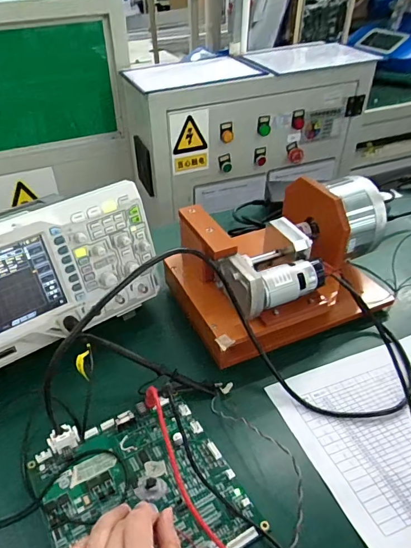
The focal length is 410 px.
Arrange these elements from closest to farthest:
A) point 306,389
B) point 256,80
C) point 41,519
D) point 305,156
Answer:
1. point 41,519
2. point 306,389
3. point 256,80
4. point 305,156

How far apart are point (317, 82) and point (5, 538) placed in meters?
1.17

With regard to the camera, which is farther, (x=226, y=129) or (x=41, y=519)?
(x=226, y=129)

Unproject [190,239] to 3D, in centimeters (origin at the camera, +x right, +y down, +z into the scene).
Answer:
(-2.1, -4.5, 56.0)

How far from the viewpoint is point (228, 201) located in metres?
1.29

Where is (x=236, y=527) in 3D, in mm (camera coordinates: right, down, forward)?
(29, 231, 359)

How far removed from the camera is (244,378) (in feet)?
1.72

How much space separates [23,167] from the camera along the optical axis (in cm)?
126.0

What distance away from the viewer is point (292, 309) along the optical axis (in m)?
0.53

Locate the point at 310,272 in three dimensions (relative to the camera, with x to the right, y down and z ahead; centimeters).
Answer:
(12.4, -0.1, 49.7)

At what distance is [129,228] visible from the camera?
517mm

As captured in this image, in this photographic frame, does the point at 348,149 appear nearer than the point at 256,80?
No

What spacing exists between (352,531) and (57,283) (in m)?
0.40

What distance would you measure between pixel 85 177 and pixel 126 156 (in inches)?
5.78

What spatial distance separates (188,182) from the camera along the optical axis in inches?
46.22

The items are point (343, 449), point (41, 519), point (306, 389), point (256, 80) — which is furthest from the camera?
point (256, 80)

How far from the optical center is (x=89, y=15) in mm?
1119

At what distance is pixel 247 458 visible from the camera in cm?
41.8

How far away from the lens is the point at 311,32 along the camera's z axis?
70.98 inches

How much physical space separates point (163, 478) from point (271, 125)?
0.99 m

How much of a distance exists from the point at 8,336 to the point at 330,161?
1.10 meters

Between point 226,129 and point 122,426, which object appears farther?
point 226,129

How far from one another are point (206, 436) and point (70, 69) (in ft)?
7.87
